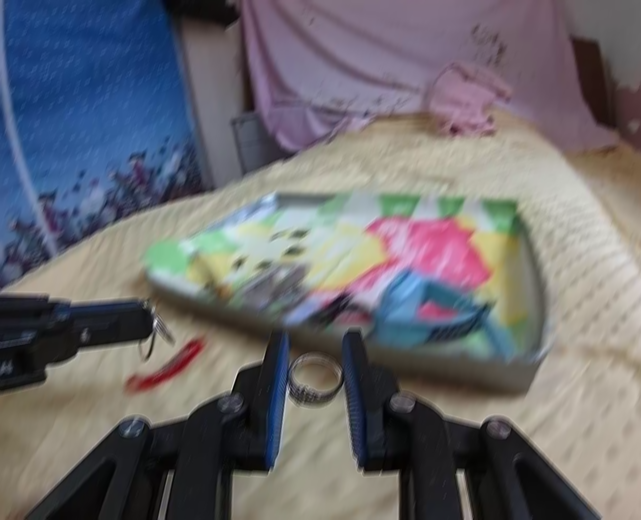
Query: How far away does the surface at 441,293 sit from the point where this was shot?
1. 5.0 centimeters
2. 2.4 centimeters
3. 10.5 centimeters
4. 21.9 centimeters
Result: 4
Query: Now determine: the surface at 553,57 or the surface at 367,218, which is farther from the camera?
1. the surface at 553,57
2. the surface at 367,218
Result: 1
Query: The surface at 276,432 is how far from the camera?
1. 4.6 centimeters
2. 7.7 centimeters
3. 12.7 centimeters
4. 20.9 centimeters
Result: 2
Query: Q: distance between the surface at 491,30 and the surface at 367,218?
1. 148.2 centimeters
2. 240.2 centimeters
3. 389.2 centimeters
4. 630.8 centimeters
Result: 1
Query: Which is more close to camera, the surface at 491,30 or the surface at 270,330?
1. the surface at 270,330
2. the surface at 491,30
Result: 1
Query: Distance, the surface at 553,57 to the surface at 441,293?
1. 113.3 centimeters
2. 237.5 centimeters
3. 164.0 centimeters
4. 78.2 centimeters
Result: 3
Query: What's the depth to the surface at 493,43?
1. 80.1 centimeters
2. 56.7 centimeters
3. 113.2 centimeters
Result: 3
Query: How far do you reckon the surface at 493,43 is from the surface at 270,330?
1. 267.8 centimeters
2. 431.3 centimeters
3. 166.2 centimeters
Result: 3
